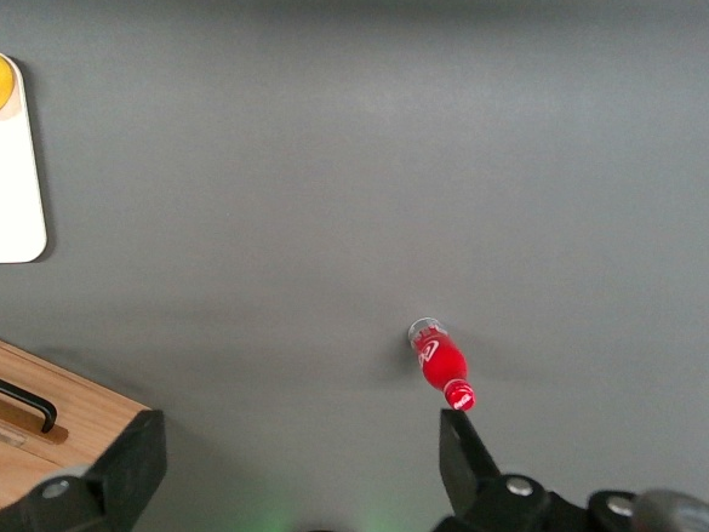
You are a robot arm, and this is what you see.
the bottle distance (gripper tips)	40cm
